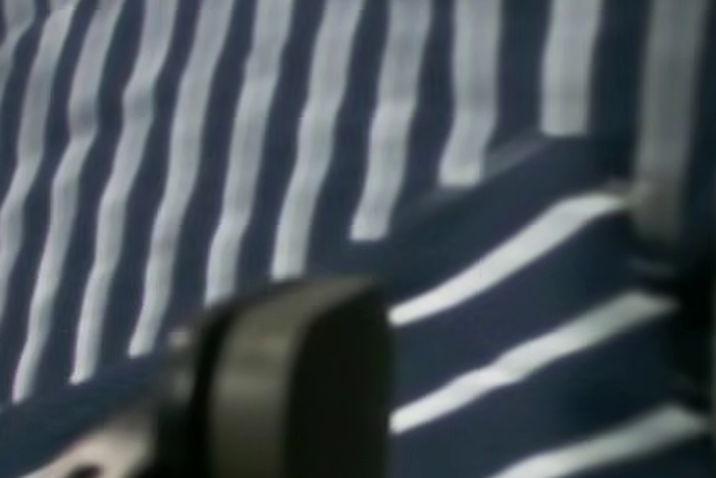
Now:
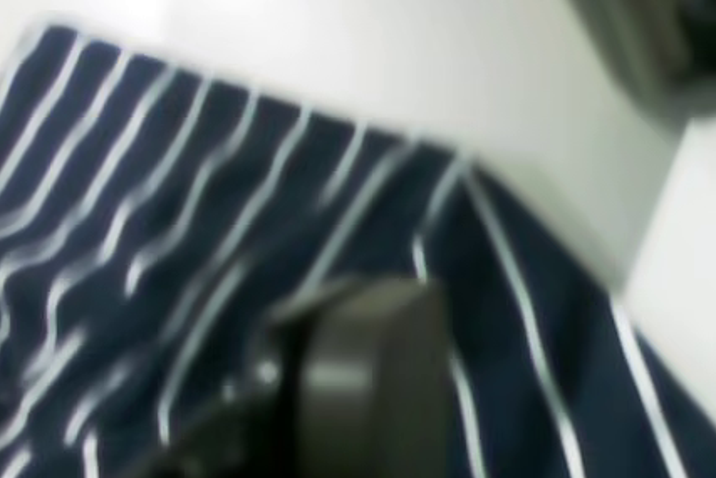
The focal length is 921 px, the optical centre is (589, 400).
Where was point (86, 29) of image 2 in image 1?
out of view
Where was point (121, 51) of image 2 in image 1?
out of view
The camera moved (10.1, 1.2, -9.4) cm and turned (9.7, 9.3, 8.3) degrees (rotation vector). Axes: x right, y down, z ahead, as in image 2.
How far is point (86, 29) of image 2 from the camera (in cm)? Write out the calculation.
Match in image 1: out of view, so can't triangulate
Depth ≈ 37.9 cm
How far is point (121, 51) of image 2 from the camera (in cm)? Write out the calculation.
Match in image 1: out of view, so can't triangulate
Depth ≈ 36.6 cm
